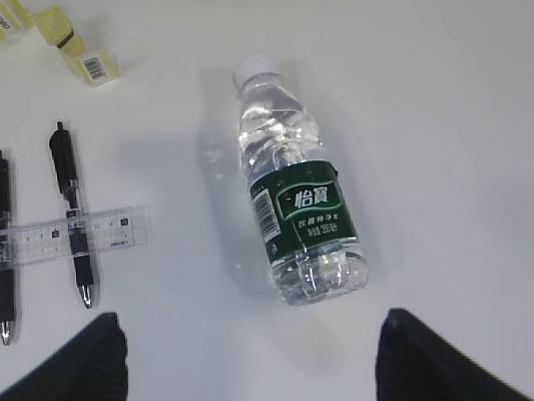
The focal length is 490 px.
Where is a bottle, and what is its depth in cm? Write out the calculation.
Location: (309, 235)
Edge pixels: (248, 188), (332, 164)
Size in the image = √((332 − 248)² + (188 − 164)²) = 87 px
True size ≈ 5.7 cm
Distance = focal length × true size ÷ size in the image = 490 × 5.7 ÷ 87 = 32.1 cm
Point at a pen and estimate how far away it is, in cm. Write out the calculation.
Location: (60, 140)
Edge pixels: (57, 126), (92, 303)
Size in the image = √((92 − 57)² + (303 − 126)²) = 180 px
True size ≈ 13.9 cm
Distance = focal length × true size ÷ size in the image = 490 × 13.9 ÷ 180 = 37.8 cm
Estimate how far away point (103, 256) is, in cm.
36.0
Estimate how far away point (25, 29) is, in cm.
41.3
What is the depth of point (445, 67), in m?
0.384
